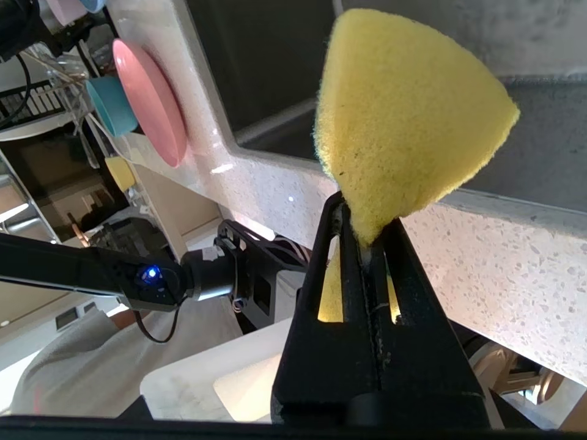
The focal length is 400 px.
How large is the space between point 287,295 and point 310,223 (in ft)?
0.68

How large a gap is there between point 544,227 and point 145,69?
1.823 feet

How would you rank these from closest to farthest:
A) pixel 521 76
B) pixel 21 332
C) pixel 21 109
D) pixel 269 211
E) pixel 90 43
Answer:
pixel 521 76 < pixel 269 211 < pixel 90 43 < pixel 21 109 < pixel 21 332

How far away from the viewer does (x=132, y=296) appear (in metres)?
0.60

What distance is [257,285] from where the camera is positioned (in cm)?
68.7

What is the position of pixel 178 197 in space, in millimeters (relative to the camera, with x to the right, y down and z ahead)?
(-432, -87, 1523)

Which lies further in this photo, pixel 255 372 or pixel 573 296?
pixel 255 372

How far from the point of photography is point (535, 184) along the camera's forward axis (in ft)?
0.74

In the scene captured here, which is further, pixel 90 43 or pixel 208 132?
pixel 90 43

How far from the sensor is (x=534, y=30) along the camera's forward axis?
34.5 centimetres

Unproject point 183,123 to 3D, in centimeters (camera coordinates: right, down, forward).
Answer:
(-17.1, -14.9, 62.4)

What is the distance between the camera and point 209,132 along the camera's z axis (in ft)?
1.80

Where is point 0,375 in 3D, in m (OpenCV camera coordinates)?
(-2.494, 1.328, 3.507)

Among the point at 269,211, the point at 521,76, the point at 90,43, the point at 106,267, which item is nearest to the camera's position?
the point at 521,76

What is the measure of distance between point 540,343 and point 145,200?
1429 millimetres

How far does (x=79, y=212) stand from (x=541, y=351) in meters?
1.61

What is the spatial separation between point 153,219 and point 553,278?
1485 millimetres

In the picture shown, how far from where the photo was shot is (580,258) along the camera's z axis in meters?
0.18

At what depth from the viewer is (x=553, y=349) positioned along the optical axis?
222 millimetres

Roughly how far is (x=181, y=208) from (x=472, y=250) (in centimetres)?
140.3

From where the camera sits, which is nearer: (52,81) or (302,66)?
(302,66)

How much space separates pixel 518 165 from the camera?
0.25 meters

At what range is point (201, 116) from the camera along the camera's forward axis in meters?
0.55
